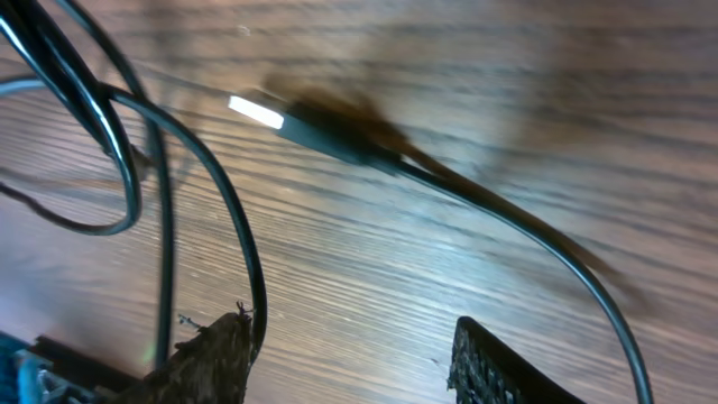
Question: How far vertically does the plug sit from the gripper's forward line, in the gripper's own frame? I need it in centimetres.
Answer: up by 4.6

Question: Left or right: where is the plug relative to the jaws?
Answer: left

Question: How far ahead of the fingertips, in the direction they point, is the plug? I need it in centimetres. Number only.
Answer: 4.0

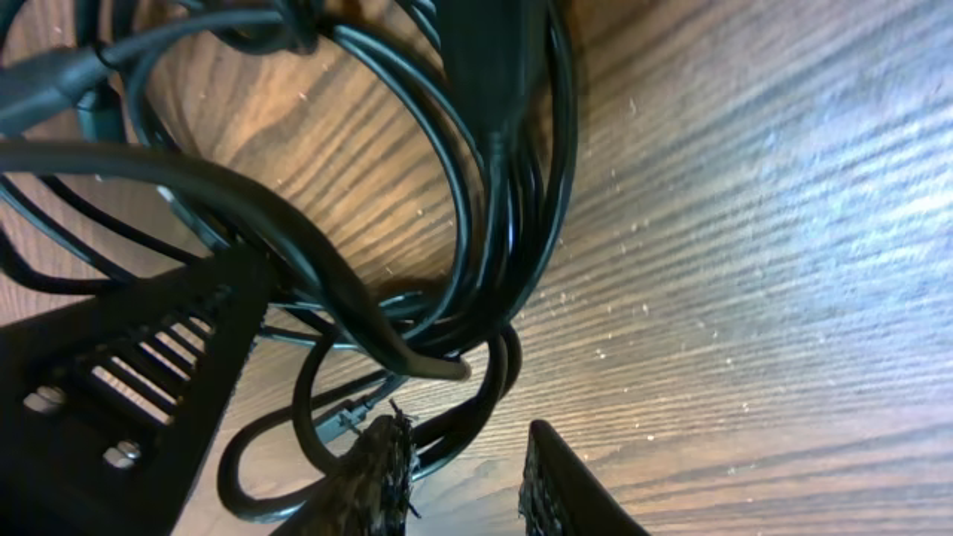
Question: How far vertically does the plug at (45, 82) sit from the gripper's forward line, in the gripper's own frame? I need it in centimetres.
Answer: up by 6.4

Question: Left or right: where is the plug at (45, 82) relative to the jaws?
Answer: left

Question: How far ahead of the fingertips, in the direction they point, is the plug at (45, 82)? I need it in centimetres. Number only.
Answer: 4.6

